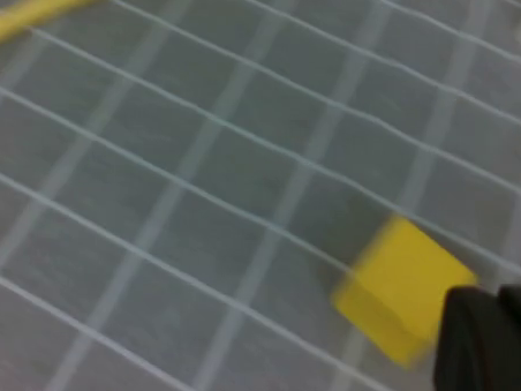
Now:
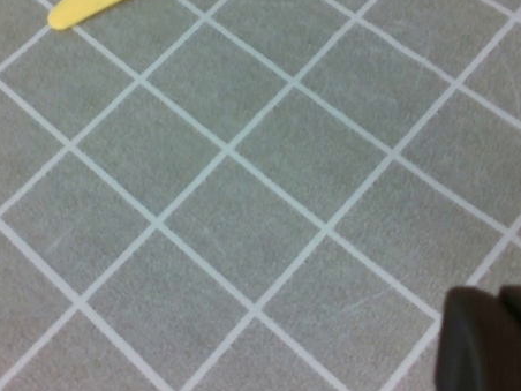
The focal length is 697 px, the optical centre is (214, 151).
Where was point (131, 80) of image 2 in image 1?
out of view
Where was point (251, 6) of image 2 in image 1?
[41, 76]
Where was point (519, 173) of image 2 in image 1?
[273, 179]
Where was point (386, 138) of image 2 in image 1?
[172, 169]
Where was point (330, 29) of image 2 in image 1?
[112, 88]
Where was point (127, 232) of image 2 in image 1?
out of view
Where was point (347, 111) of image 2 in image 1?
[137, 152]
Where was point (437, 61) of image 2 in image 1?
[200, 104]
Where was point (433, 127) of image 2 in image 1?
[206, 154]
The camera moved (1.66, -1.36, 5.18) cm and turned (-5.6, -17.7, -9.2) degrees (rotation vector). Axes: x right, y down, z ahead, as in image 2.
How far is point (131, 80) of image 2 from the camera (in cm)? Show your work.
In image 1: out of view, so can't triangulate
Depth by eye ≈ 28.7 cm
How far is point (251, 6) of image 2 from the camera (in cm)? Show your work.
In image 1: (41, 76)
Lens distortion: small
Corrected for the turn = (41, 76) rotated by (5.6, 17.7, 9.2) degrees = (278, -1)
Shift in x = 278 − 251 = 27 px
Pixels from centre = 278 − 214 = 64 px
Depth = (focal length × move right − pixels from centre × move ahead) / shift = (697 × 1.66 − 64 × 5.18) / 27 = (1157.02 − 331.52) / 27 = 825.5 / 27 = 30.6 cm
